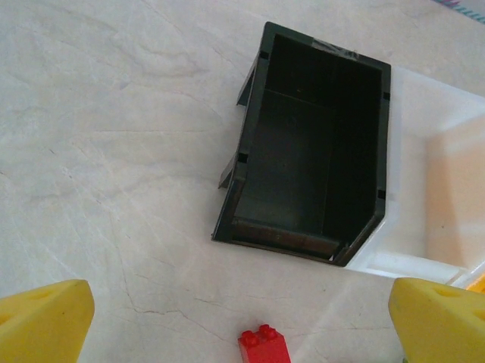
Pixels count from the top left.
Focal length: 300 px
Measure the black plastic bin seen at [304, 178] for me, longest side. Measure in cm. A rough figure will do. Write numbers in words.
eighteen centimetres

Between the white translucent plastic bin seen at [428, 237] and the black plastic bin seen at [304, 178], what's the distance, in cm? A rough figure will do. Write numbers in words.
fifteen centimetres

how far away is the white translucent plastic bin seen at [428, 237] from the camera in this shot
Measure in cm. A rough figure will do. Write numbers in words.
thirty-two centimetres

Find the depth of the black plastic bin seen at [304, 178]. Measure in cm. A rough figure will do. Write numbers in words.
thirty centimetres

